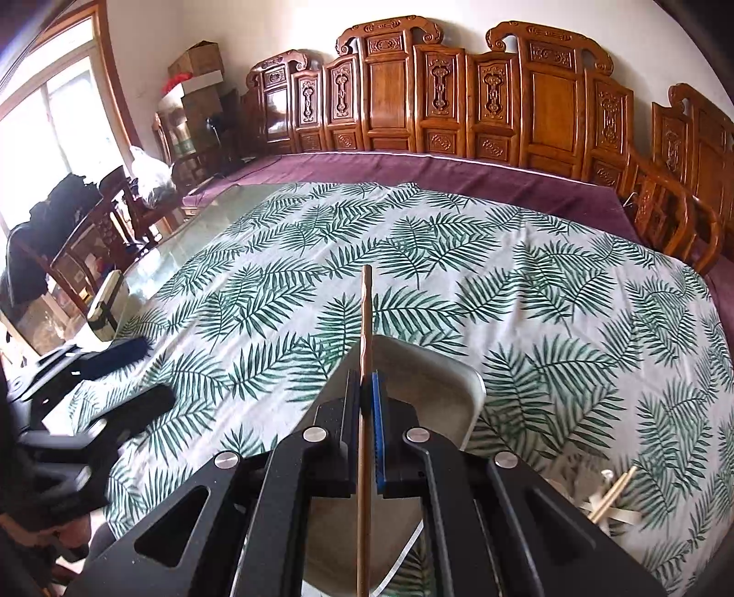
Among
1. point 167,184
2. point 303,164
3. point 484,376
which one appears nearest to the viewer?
point 484,376

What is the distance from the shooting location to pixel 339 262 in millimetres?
417

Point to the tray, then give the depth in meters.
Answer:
[441,386], 0.247 meters

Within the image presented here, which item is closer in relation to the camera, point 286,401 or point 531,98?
point 286,401

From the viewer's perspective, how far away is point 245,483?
2.55 inches

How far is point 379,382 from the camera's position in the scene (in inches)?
4.31

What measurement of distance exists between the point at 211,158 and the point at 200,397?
160.9 centimetres

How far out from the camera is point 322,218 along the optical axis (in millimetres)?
522

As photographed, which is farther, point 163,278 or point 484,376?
point 163,278

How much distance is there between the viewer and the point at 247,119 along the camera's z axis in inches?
54.53

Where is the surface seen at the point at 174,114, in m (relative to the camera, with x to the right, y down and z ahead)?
(-1.204, -1.231, 1.146)

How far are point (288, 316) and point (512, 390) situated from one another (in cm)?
28.0

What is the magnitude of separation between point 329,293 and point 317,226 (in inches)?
7.52

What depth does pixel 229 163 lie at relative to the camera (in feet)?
4.533

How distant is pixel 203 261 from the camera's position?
0.505 meters

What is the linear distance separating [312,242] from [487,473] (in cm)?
45.2

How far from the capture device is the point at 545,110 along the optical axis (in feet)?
2.253

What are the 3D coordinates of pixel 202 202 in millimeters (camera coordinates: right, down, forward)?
(-812, -536, 1164)
